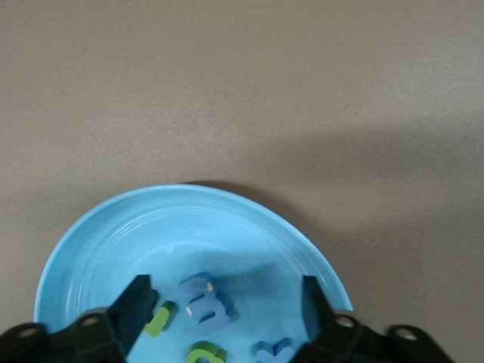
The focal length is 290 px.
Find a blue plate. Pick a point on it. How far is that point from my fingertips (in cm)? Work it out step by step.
Where the fingertips would meet: pixel (226, 295), depth ≈ 16.4 cm
Blue plate: pixel (174, 232), depth ≈ 18.7 cm
Ahead = object depth − fingertip depth = 18.7 − 16.4 = 2.3 cm
Right of the fingertips ≈ -3.4 cm
Down from the fingertips ≈ -3.2 cm
Total distance = √(ahead² + right² + down²) = √(2.3² + (-3.4)² + (-3.2)²) = 5.2 cm
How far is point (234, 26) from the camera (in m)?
0.174
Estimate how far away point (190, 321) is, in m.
0.194
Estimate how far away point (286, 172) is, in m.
0.180
